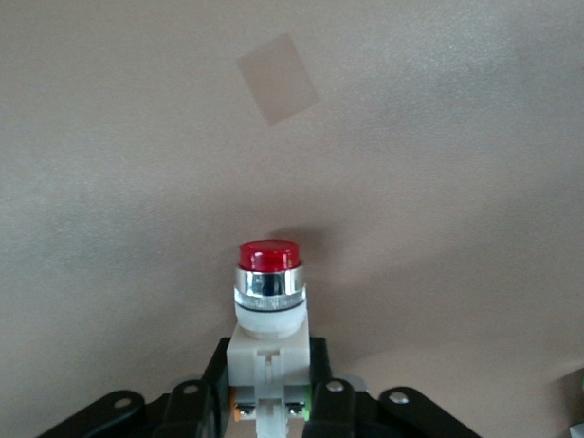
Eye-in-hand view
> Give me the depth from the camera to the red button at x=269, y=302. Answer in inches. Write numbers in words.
five inches
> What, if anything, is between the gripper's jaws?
A white plastic body with a silver collar and a red cap is between the black jaws.
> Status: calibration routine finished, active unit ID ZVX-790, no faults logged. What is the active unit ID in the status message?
ZVX-790
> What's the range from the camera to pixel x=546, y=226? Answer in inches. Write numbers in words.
six inches
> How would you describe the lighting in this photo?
Dim and soft
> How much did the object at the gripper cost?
I can't tell its price from the photo.
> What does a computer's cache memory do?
It keeps frequently used data close to the processor so it can be accessed faster.
